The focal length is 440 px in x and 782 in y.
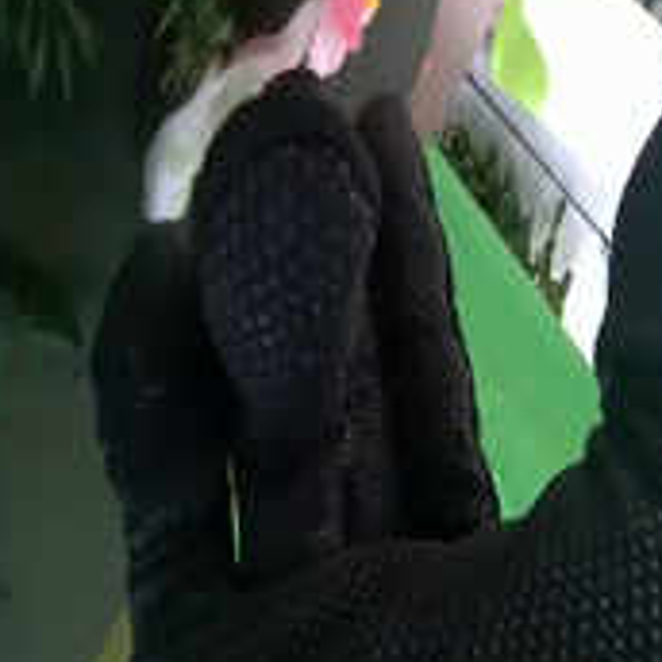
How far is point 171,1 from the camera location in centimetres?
12.3

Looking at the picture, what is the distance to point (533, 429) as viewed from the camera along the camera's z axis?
1052 mm

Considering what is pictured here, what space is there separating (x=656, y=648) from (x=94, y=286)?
146mm

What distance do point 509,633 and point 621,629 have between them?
0.013m

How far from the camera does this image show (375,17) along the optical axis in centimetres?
24.4

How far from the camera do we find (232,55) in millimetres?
148

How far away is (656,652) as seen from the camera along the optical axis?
54 millimetres

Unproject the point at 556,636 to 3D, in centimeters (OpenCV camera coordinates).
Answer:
(2.9, 2.2, 5.7)

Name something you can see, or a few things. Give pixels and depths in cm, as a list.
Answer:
- green sprig [5,1]: 8.9 cm

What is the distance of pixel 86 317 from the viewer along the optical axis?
139mm

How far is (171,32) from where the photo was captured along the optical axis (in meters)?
0.126

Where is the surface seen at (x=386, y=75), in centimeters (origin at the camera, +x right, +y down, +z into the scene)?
(3.7, -9.7, 29.0)

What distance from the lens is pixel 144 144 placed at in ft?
0.437
